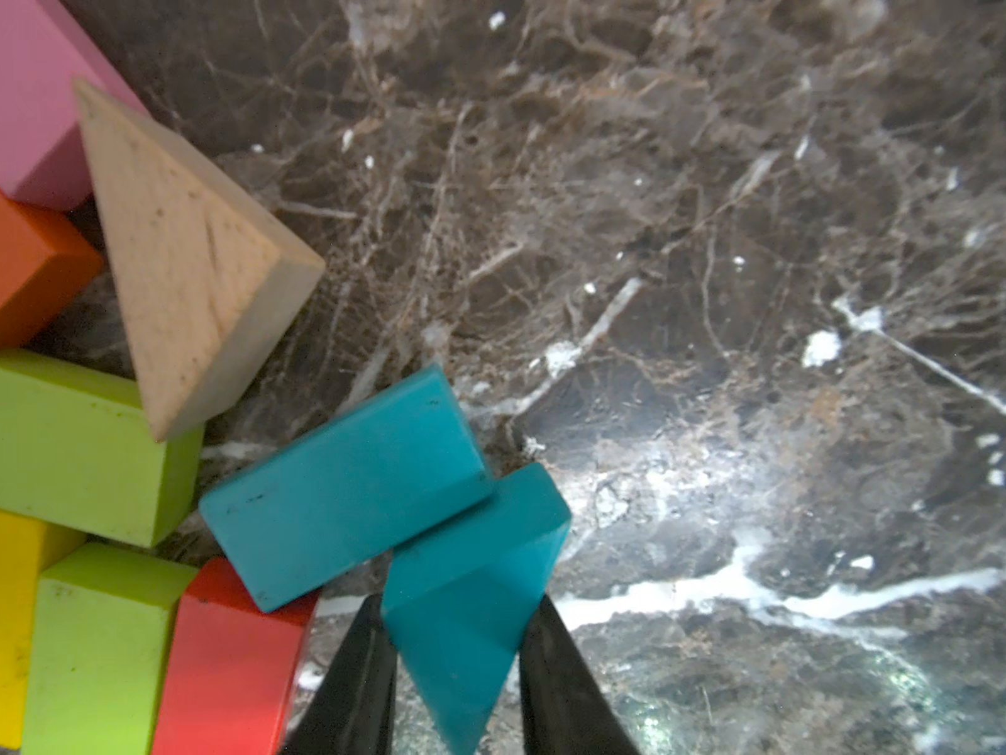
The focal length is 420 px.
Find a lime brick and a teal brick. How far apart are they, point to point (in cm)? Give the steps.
Lime brick: pixel (17, 431), depth ≈ 8.8 cm
Teal brick: pixel (469, 575), depth ≈ 8.1 cm
Gap in the image plane ≈ 9.8 cm
Depth gap = 8.8 − 8.1 = 0.7 cm
Straight-line distance = √(gap in the image plane² + depth gap²) = √(9.8² + 0.7²) = 9.8 cm
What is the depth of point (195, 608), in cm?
9.7
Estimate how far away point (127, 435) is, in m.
0.089
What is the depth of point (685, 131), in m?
0.095
